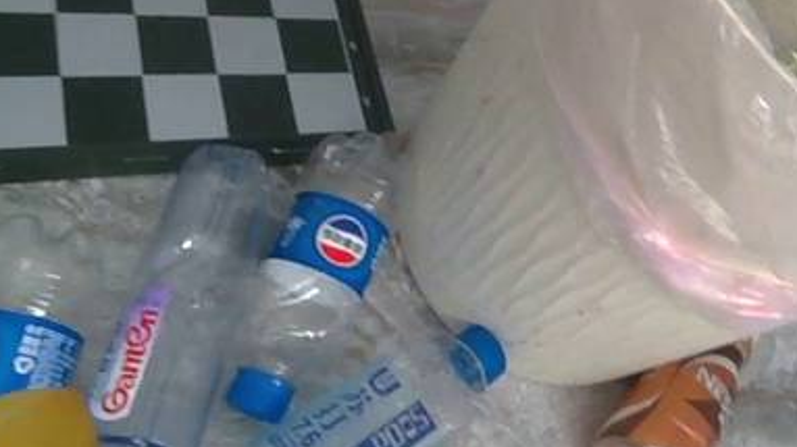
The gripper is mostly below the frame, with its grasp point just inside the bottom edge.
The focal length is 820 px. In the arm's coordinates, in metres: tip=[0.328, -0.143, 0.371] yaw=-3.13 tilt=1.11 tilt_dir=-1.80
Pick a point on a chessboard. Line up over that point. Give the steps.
Chessboard: pixel (21, 25)
Spot straight below the gripper: below the image
Offset right in the image ≈ -0.129 m
Offset up in the image ≈ 0.260 m
Image right, in the arm's axes = (cos(yaw), sin(yaw)) = (cos(-3.13), sin(-3.13)) = (-1.000, -0.012)
Image up, in the arm's axes = (-sin(yaw), cos(yaw)) = (0.012, -1.000)
Move = offset right × image right + offset up × image up = -0.129 × (-1.000, -0.012) + 0.260 × (0.012, -1.000) = (0.132, -0.258) m
New position = tip + move = (0.328, -0.143) + (0.132, -0.258) = (0.460, -0.401) m
Length of the move = √(0.132² + (-0.258)²) = 0.290 m
Already lined up (within 0.02 m)? 0.290 ≥ 0.02, so no
